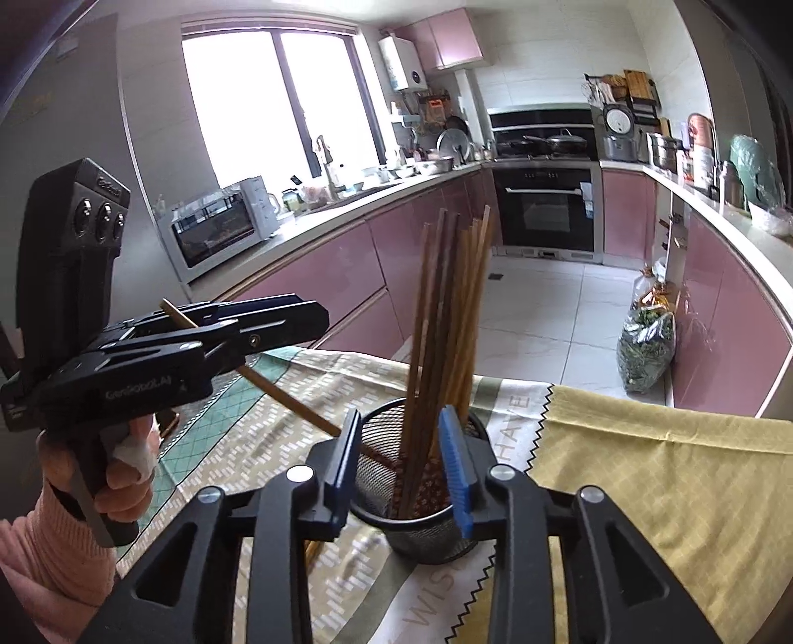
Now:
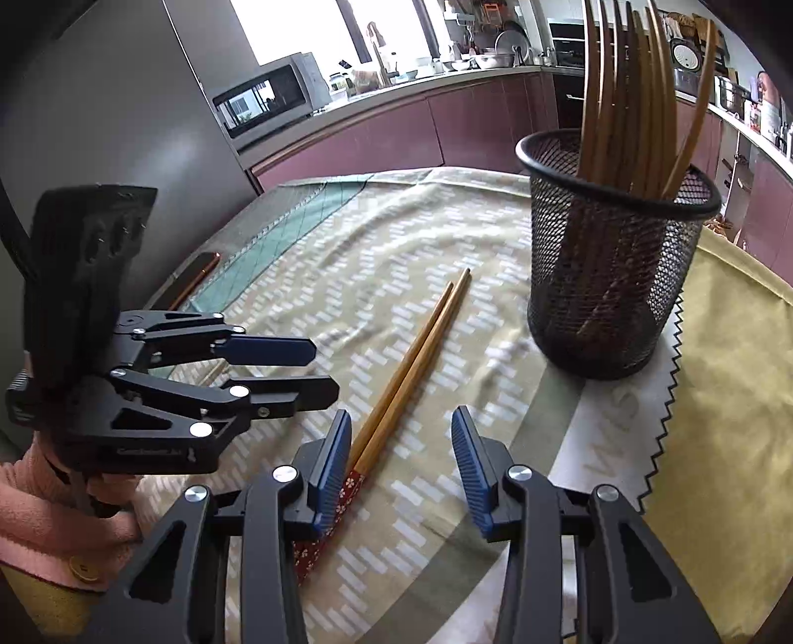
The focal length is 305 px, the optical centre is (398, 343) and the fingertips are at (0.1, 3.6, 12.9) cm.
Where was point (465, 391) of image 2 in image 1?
[338, 568]
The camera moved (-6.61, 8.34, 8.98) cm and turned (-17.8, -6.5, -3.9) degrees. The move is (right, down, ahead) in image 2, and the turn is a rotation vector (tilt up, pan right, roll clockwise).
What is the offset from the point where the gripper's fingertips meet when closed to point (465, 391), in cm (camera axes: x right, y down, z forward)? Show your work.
Match in image 1: (338, 568)
Lens distortion: too large to triangulate
Estimated depth ≈ 14.7 cm
Right of the camera = (x - centre x) × depth / focal length = (465 - 398) × 14.7 / 305 = 3.2 cm
Down from the camera = (y - centre y) × depth / focal length = (391 - 343) × 14.7 / 305 = 2.3 cm
Offset = (right, down, depth) - fingertips = (3.2, 2.3, 14.7) - (0.1, 3.6, 12.9) = (3.1, -1.3, 1.8) cm
Between the fingers? no
